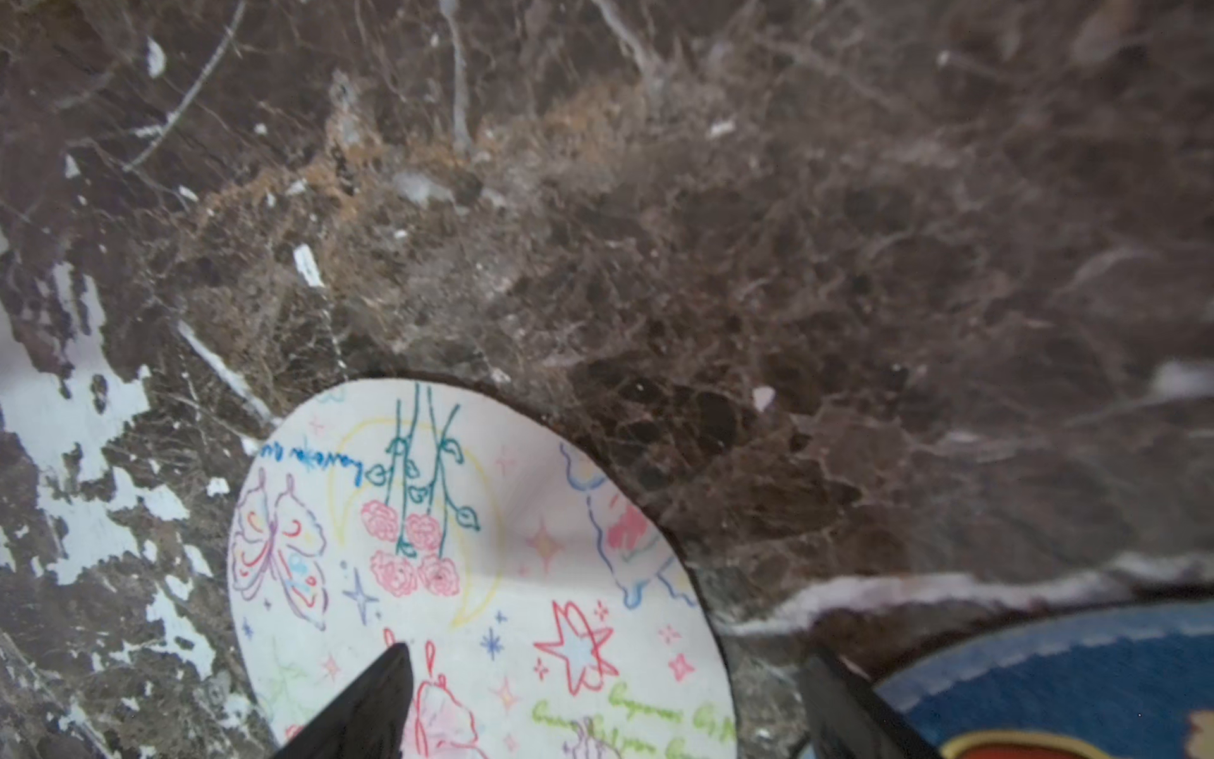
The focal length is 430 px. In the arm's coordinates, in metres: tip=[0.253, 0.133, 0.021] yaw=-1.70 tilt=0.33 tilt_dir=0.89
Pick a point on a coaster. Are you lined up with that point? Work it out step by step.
Coaster: pixel (427, 525)
Where the gripper would land: (635, 586)
Offset right in the image ~ -0.059 m
Offset up in the image ~ 0.004 m
Image right, in the arm's axes = (cos(yaw), sin(yaw)) = (cos(-1.70), sin(-1.70)) = (-0.129, -0.992)
Image up, in the arm's axes = (-sin(yaw), cos(yaw)) = (0.992, -0.129)
Move = offset right * image right + offset up * image up = -0.059 * (-0.129, -0.992) + 0.004 * (0.992, -0.129) = (0.012, 0.058) m
Target = tip + move = (0.253, 0.133) + (0.012, 0.058) = (0.265, 0.191) m
Length of the move = sqrt(0.012**2 + 0.058**2) = 0.059 m
Lined up (within 0.02 m)? 0.059 >= 0.02, so no
